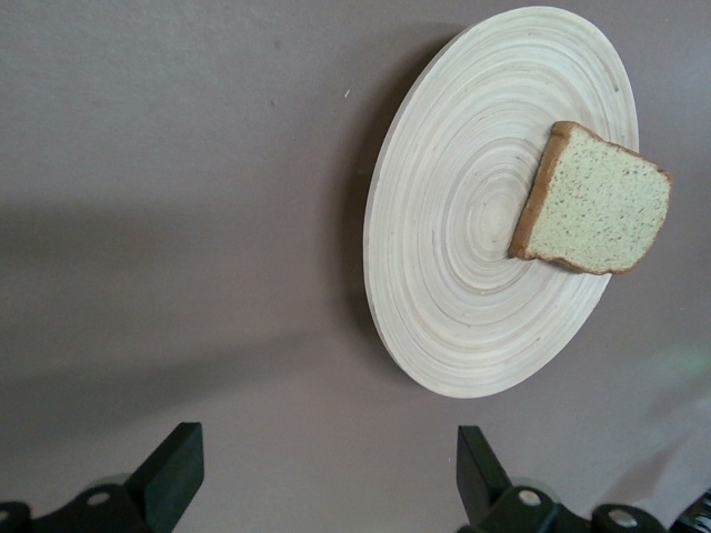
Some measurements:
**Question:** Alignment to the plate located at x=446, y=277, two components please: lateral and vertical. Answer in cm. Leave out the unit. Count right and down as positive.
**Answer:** (7.9, -4.2)

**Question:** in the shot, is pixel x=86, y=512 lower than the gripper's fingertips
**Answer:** yes

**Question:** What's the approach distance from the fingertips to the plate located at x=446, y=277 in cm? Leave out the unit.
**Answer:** 18.1

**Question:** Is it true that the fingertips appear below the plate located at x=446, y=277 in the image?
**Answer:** yes

